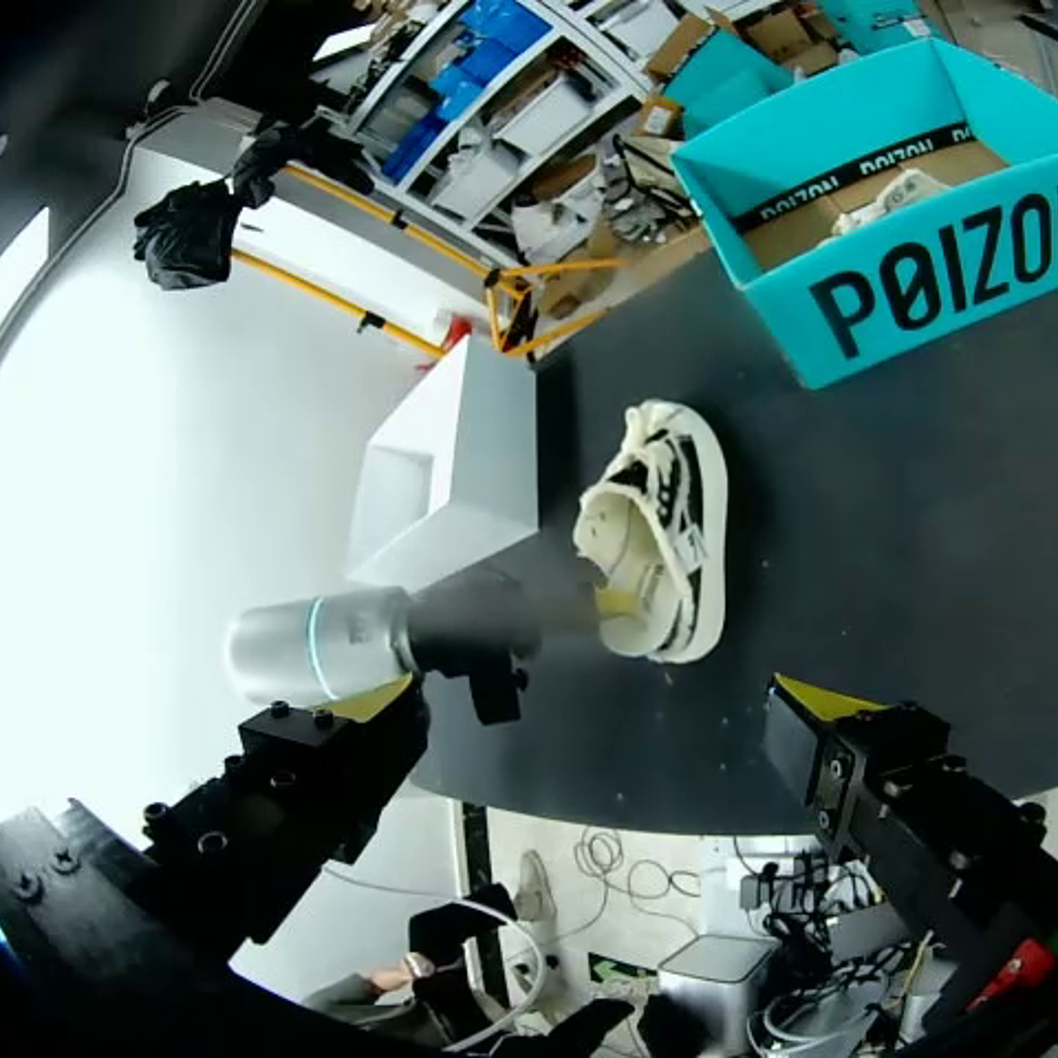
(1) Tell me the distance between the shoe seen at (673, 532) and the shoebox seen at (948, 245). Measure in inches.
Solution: 13.0 in
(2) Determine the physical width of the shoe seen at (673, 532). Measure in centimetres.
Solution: 13.5 cm
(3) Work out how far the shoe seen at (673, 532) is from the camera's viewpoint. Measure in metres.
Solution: 0.380 m
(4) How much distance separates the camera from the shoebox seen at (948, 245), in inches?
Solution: 8.8 in
